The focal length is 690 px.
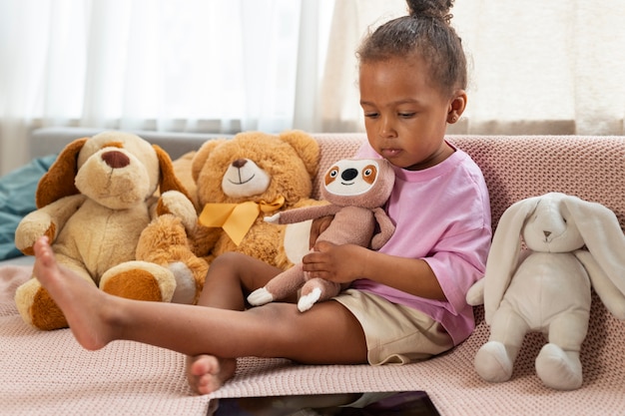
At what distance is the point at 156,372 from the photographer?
109 centimetres

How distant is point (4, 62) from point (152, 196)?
1275 millimetres

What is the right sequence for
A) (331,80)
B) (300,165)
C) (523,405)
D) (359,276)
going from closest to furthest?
(523,405) → (359,276) → (300,165) → (331,80)

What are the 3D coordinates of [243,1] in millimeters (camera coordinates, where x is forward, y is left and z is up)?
(2064, 207, 618)

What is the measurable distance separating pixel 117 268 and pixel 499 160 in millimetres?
750

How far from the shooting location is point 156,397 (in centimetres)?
98

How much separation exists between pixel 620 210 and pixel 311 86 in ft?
3.60

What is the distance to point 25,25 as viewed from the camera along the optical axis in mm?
2416

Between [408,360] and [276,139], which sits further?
[276,139]

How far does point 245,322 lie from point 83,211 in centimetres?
58

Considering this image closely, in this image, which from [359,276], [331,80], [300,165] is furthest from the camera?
[331,80]

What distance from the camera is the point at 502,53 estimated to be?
1756 millimetres

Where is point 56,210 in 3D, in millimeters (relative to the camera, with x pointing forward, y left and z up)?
(1453, 539, -6)

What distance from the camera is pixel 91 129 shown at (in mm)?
2256

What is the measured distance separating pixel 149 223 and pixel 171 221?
70 millimetres

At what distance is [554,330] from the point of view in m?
1.00

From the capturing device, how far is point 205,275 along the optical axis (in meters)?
1.40

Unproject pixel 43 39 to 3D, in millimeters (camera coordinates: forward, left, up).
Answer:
(2443, 952, 597)

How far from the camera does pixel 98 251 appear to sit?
141 centimetres

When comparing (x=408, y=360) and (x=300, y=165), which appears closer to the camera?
(x=408, y=360)

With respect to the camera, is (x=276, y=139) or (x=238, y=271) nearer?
(x=238, y=271)

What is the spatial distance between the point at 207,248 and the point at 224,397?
1.87 ft

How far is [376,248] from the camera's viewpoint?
3.97ft
